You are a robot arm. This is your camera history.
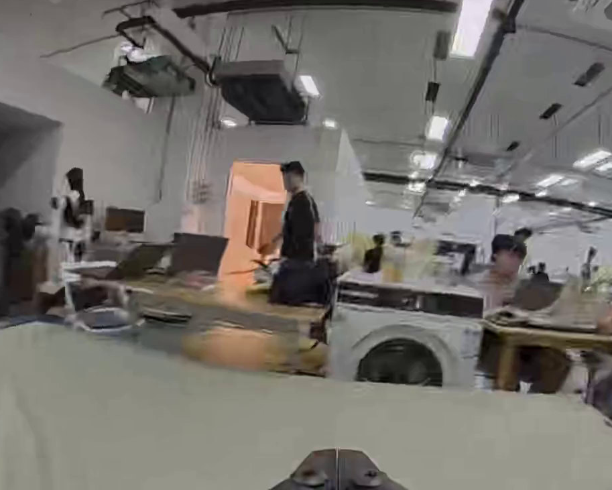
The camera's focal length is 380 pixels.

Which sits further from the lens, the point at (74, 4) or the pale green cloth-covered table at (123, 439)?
The point at (74, 4)

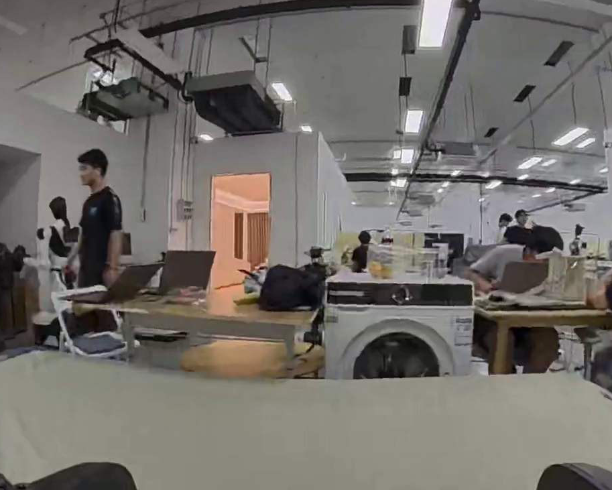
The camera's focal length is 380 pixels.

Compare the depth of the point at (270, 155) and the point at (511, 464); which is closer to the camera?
The point at (511, 464)

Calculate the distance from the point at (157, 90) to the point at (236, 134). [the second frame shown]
Approximately 1.64 meters

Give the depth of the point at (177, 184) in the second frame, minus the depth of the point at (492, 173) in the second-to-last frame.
-1.53 meters

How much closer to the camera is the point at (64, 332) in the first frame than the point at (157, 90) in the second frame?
4.78 meters

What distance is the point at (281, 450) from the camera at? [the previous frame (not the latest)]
Approximately 0.64 meters

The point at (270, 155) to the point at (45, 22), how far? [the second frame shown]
Approximately 4.95 meters

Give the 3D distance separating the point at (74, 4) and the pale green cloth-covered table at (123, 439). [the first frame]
Approximately 7.08 meters

